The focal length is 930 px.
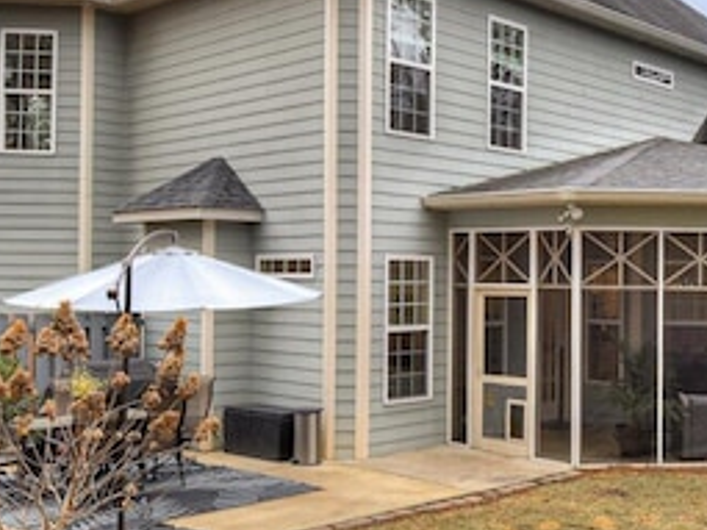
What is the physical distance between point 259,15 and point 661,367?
20.7ft

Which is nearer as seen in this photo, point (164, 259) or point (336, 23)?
point (164, 259)

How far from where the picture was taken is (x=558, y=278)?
33.0 feet

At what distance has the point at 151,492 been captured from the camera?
8.99 m

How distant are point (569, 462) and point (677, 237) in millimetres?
2729

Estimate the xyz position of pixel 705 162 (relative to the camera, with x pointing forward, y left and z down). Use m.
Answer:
(11.00, -4.38, -1.29)

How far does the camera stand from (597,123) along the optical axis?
12997 millimetres

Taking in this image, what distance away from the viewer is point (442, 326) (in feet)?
37.0

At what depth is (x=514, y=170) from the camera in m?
12.0

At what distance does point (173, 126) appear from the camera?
13063 millimetres

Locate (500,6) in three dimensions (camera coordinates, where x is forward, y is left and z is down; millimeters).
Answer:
(11744, -1888, -3316)

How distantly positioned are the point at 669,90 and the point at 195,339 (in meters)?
8.20

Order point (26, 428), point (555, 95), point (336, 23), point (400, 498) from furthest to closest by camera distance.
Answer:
1. point (555, 95)
2. point (336, 23)
3. point (400, 498)
4. point (26, 428)

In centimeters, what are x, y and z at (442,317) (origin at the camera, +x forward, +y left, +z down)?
(1128, -110, 63)

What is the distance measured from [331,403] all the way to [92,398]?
14.8 ft

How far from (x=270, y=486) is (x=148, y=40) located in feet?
23.0

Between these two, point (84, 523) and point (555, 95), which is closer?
point (84, 523)

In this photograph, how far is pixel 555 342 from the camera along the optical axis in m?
10.1

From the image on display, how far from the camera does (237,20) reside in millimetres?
11879

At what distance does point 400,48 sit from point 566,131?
3.02 meters

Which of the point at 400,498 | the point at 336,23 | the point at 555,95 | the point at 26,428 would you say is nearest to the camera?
the point at 26,428

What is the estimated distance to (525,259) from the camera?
10485 millimetres

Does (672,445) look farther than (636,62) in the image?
No
